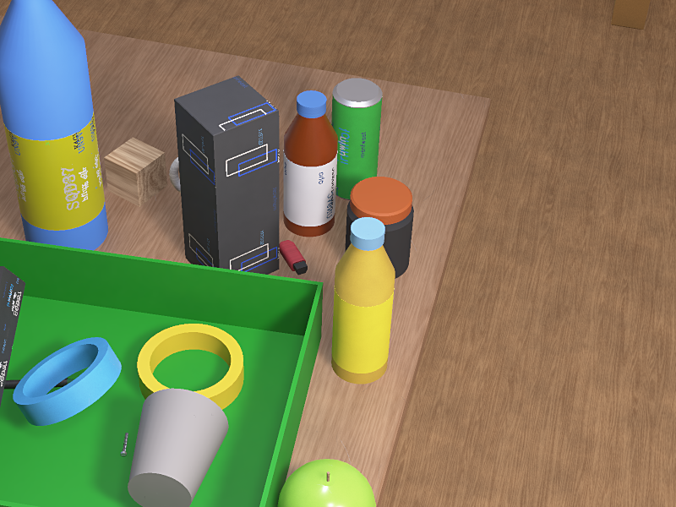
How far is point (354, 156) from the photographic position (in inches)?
51.67

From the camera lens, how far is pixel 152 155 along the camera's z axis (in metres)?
1.333

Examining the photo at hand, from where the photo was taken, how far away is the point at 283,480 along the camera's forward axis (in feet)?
3.454

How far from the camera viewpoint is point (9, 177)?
53.93 inches

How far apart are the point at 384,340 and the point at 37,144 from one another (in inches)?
15.16

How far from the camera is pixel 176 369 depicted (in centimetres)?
115.8

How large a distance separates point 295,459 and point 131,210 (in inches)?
15.28

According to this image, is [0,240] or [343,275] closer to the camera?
[343,275]

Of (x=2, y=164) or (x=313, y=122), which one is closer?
(x=313, y=122)

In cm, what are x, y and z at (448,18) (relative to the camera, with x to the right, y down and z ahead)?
(25.8, -55.1, 283.5)

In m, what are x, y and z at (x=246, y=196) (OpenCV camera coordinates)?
(-0.089, -0.055, 1.175)

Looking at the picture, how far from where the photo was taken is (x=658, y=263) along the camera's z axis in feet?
7.288

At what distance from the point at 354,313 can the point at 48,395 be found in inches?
10.93

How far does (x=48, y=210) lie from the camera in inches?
48.34

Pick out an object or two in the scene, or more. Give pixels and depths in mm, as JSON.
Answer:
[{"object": "bottle", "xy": [362, 305], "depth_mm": 1085}, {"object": "cup", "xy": [175, 447], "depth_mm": 1002}]

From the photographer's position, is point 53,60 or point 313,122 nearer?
point 53,60

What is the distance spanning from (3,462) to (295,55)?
175.5cm

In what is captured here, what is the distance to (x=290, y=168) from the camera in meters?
1.259
